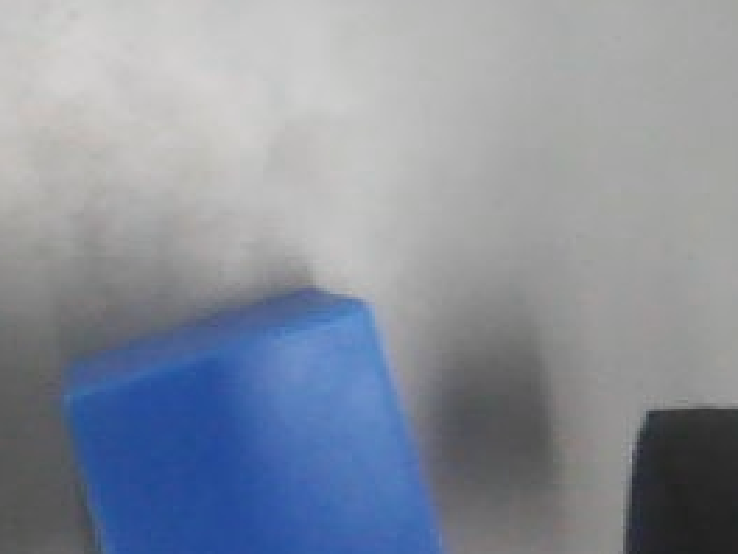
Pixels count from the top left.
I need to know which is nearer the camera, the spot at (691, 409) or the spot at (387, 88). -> Of the spot at (691, 409) and the spot at (387, 88), nearest the camera position is the spot at (691, 409).
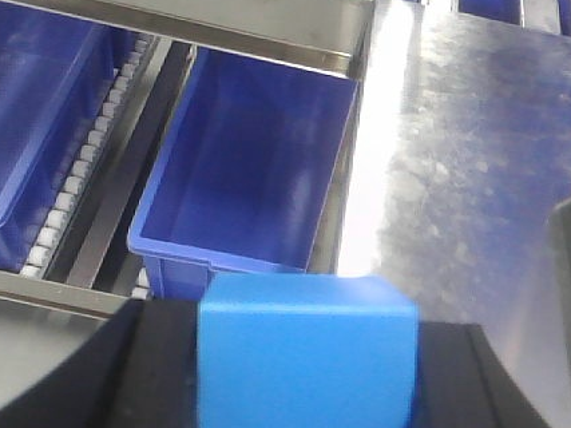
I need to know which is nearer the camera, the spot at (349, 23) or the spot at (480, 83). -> Of the spot at (349, 23) and the spot at (480, 83), nearest the camera position is the spot at (480, 83).
